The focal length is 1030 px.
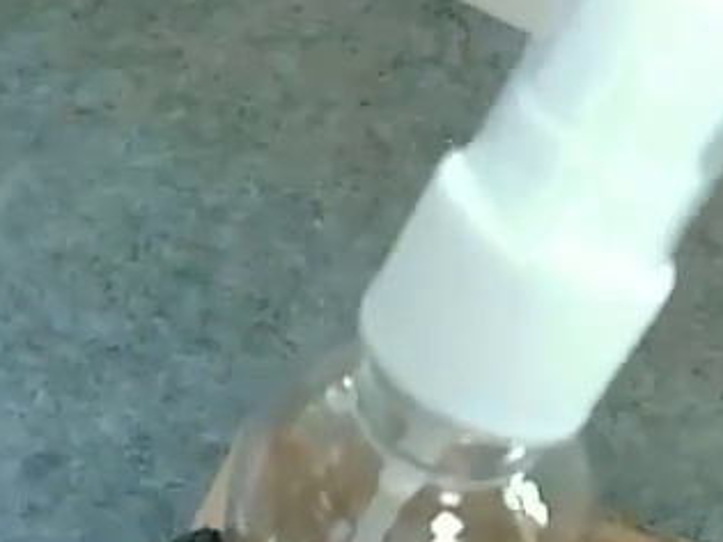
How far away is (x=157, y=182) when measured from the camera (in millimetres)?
262

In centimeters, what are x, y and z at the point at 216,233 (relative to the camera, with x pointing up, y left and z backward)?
(0.9, 3.5, -25.3)

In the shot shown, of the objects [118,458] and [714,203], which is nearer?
[118,458]

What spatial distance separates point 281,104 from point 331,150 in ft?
0.071

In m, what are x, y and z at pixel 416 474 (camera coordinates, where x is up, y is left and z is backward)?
(-0.019, -0.005, -0.095)

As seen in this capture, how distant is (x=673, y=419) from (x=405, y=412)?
0.535 feet

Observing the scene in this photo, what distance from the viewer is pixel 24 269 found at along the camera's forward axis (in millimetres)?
235

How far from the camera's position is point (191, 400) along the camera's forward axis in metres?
0.218

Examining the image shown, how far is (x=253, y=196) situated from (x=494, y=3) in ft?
0.393

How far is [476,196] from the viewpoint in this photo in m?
0.084

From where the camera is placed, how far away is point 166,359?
0.735 feet

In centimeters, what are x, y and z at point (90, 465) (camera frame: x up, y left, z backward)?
(-3.9, 5.4, -20.3)

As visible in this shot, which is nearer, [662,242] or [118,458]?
[662,242]

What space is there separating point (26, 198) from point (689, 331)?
16.5cm

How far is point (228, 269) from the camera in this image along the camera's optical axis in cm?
24.5

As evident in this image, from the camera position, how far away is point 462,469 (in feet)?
0.309

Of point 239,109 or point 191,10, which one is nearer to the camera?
point 239,109

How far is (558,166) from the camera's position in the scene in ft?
0.265

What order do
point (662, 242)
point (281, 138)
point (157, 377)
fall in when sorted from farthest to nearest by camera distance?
point (281, 138) → point (157, 377) → point (662, 242)

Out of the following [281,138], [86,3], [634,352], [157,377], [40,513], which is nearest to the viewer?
[40,513]

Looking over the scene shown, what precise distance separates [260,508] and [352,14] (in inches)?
9.39

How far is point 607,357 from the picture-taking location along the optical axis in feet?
0.280

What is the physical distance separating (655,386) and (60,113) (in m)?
0.165
